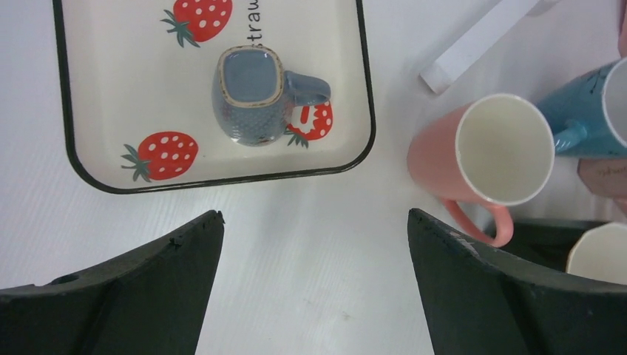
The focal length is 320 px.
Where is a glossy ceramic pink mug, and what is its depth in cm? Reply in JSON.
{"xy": [482, 153], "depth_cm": 28.8}
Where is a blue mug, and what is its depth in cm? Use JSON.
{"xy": [584, 107], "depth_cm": 25.7}
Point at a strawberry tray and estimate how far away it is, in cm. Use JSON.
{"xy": [148, 143], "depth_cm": 28.0}
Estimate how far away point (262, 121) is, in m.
0.231
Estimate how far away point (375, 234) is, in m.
0.314
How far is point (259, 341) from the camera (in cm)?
29.1
